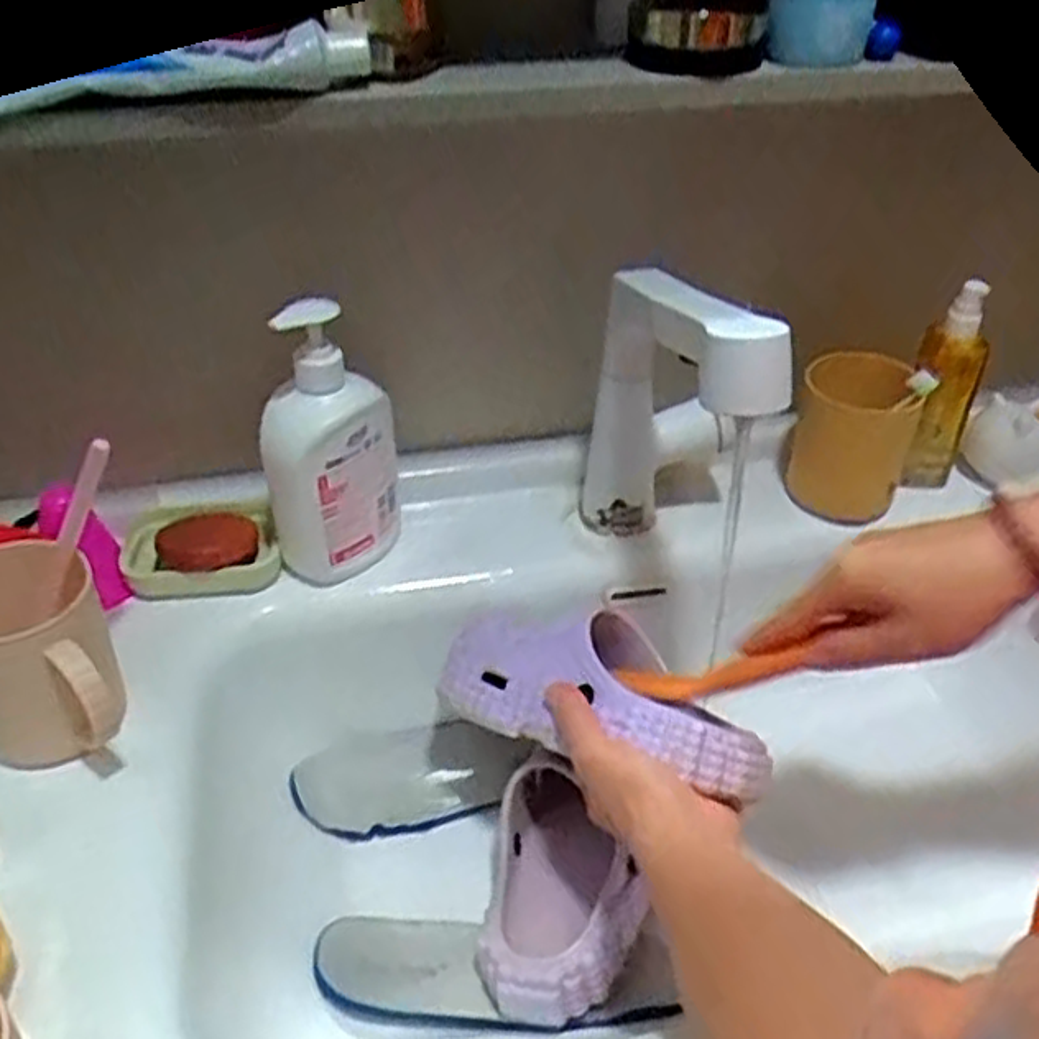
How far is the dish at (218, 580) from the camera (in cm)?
65.6
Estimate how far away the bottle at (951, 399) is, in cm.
71.7
